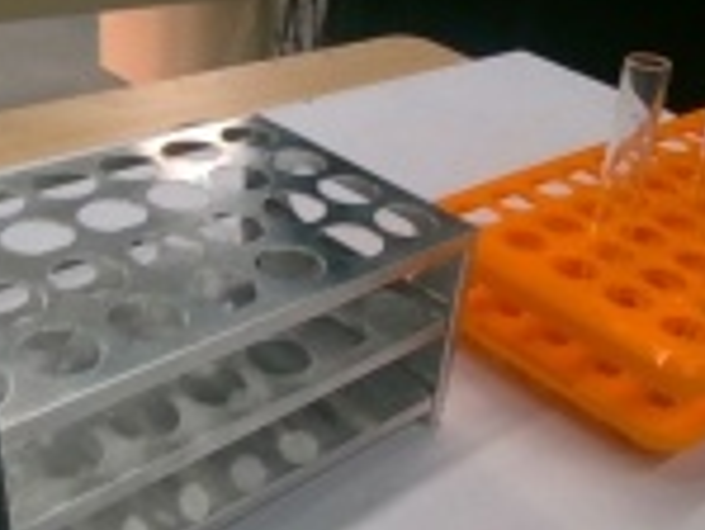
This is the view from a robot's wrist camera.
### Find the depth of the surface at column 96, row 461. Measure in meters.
0.241 meters

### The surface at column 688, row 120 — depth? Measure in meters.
0.492 meters

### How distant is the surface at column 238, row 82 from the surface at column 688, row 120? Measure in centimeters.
28.7 centimeters

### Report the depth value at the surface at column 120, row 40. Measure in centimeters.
238.5 centimeters

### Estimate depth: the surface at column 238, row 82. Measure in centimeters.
65.6 centimeters

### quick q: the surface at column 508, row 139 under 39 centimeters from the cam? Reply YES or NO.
NO

